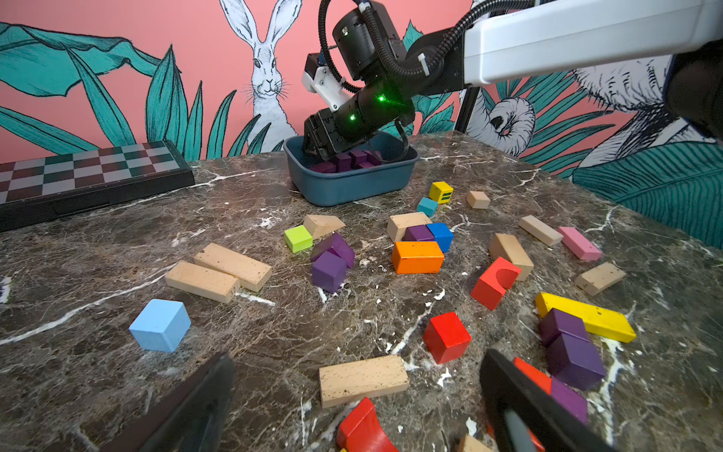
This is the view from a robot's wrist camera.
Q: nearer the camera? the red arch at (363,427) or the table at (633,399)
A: red arch
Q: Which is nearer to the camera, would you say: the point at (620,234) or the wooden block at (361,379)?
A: wooden block at (361,379)
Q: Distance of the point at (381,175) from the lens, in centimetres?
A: 44.4
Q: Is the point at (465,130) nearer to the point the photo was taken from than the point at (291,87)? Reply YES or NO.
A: NO
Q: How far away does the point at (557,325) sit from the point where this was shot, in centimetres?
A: 25.6
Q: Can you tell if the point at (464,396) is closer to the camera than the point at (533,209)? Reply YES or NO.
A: YES
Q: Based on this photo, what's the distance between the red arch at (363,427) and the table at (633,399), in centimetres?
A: 26.3
